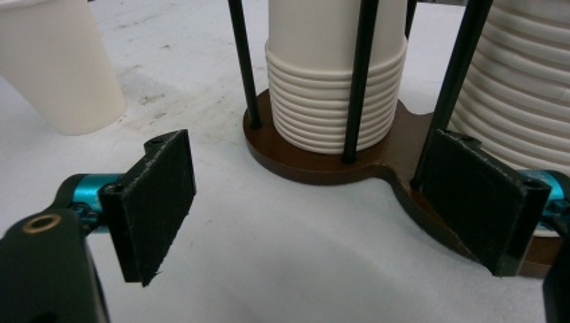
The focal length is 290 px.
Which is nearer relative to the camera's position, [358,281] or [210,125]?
[358,281]

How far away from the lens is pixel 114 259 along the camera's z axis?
5.41 inches

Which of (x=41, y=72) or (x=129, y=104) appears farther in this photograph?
(x=129, y=104)

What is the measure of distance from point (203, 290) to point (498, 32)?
14.5cm

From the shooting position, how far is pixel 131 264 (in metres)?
0.07

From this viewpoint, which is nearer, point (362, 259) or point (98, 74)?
point (362, 259)

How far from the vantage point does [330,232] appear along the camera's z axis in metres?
0.14

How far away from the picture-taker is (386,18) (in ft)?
0.40

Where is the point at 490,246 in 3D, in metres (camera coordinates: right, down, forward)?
(0.051, 0.022, 0.073)

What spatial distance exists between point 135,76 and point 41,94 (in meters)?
0.10

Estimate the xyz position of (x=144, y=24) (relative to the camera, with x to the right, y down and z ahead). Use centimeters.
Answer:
(-19.0, -18.4, 39.3)

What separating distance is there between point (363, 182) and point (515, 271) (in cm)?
9.3

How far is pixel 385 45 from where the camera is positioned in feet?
0.42

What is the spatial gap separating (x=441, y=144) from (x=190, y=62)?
26.5 centimetres

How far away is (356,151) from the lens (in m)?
0.16

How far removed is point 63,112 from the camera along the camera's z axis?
20.1cm

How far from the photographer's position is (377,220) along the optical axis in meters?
0.14
